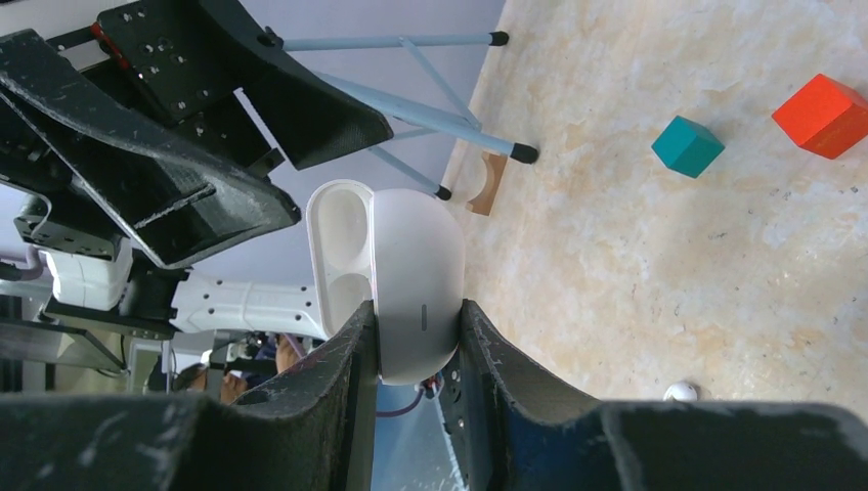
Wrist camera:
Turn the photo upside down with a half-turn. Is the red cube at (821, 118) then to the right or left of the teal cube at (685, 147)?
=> left
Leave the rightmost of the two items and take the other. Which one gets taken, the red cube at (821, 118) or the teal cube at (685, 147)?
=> the teal cube
